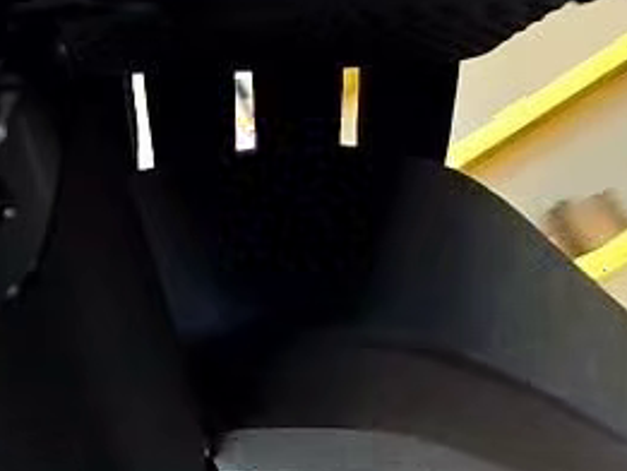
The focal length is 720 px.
Quick one: depth of pixel 448,1 in mm?
Answer: It's about 72 millimetres away.
how far away is pixel 10,424 from the camera in this shot
[mm]
Answer: Around 69 millimetres.
closest to cam between pixel 25,265 and pixel 541,450?
Answer: It's pixel 25,265.
If you measured from the camera, would pixel 68,248 or pixel 428,258 be closer?
Answer: Pixel 68,248, by the look of it.
Tell me the distance from the viewpoint to pixel 126,438. [mm]
Answer: 78 millimetres or so.
